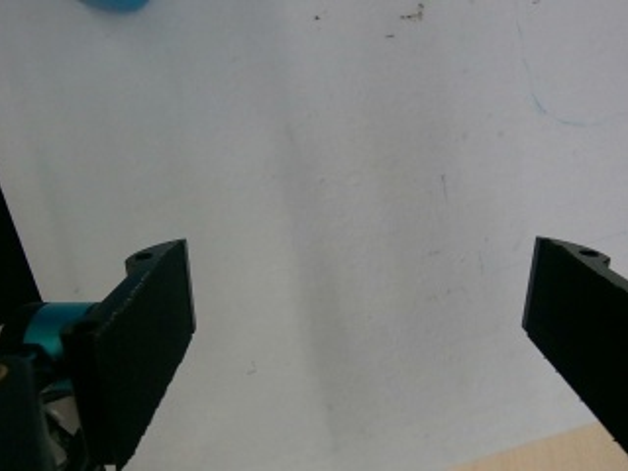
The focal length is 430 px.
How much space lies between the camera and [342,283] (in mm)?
250

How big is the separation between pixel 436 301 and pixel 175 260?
193mm

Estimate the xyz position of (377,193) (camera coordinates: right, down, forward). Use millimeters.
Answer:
(37, -24, 245)

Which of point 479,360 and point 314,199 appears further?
point 479,360

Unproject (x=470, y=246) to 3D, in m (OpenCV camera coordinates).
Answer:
(0.093, 0.006, 0.255)

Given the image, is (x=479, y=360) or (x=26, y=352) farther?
(x=479, y=360)

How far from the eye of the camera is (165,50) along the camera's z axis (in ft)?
0.735

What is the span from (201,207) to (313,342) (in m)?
0.102

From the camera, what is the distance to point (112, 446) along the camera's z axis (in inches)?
2.65

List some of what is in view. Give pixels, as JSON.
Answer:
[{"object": "blue bottle", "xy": [114, 4]}]

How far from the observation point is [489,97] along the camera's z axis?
0.803ft

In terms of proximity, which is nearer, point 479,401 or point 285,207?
point 285,207

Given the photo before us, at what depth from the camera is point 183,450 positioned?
0.832 ft

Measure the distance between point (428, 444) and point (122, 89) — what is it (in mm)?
276

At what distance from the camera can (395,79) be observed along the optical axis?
9.37 inches

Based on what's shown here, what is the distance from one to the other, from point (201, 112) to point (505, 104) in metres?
0.173

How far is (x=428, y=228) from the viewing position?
25.1 centimetres

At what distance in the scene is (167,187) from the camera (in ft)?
0.765
